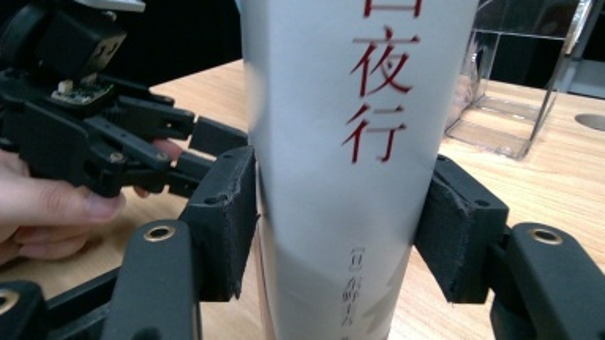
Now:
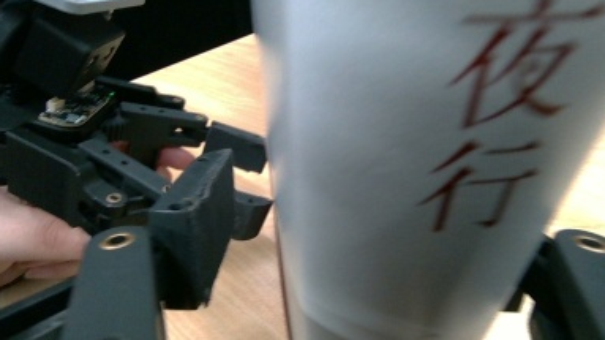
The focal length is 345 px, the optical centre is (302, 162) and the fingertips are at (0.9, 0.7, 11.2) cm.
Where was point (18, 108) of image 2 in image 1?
[33, 88]
